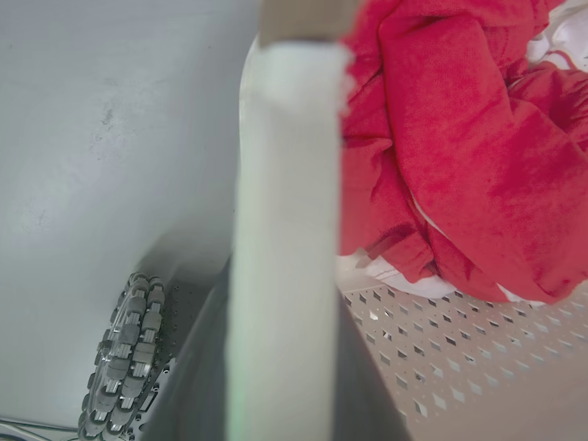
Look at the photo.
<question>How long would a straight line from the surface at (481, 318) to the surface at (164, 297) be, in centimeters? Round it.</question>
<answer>The surface at (481, 318) and the surface at (164, 297) are 36 centimetres apart.</answer>
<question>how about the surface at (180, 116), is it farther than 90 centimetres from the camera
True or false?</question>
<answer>False.</answer>
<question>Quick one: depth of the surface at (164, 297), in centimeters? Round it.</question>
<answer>As far as I can tell, the surface at (164, 297) is 40 centimetres from the camera.</answer>
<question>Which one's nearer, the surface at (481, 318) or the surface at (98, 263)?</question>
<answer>Of the two, the surface at (481, 318) and the surface at (98, 263), the one nearest the camera is the surface at (481, 318).</answer>
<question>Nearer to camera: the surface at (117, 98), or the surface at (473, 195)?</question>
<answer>From the camera's viewpoint, the closer of the surface at (117, 98) and the surface at (473, 195) is the surface at (473, 195).</answer>
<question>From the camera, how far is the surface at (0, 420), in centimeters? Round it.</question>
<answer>The depth of the surface at (0, 420) is 50 centimetres.</answer>
